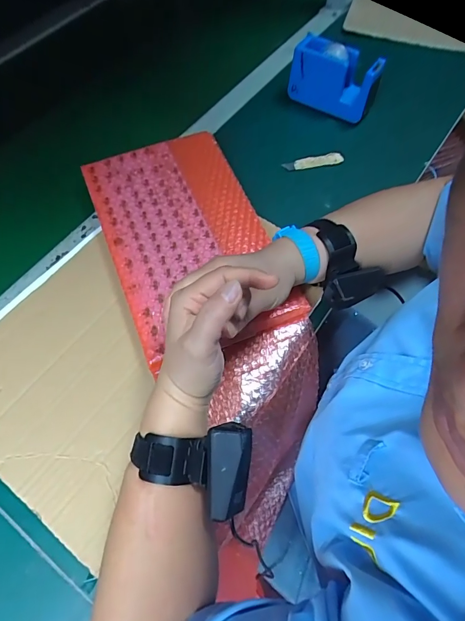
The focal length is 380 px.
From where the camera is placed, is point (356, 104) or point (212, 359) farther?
point (356, 104)

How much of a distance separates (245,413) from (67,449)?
7.19 inches

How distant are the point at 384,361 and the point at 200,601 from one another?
9.24 inches

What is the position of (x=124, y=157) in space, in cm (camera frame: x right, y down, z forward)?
(-15.0, -21.1, 52.3)

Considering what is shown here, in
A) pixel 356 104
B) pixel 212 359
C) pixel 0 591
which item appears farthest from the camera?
pixel 356 104

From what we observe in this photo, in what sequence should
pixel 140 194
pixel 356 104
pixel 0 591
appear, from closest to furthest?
pixel 0 591 → pixel 140 194 → pixel 356 104

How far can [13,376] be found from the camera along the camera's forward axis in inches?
16.18

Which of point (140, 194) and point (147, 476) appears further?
point (140, 194)

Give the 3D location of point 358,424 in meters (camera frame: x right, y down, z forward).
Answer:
(0.095, 0.086, 0.285)

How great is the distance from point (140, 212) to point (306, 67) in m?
0.355

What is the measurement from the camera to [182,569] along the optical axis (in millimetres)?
279

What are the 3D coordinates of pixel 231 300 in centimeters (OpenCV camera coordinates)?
(-0.1, -0.7, 26.7)

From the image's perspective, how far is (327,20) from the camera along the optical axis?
75.7cm

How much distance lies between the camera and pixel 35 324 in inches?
17.14

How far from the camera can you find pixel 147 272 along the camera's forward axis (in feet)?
1.440

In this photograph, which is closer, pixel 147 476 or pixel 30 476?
pixel 147 476

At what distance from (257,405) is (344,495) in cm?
15.6

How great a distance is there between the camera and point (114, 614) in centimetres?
25.6

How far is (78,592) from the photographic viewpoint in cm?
33.0

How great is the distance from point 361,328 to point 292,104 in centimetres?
39.2

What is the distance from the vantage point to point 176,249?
1.491 feet

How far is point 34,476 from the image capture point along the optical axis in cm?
36.7

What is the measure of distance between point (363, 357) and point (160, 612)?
255 mm
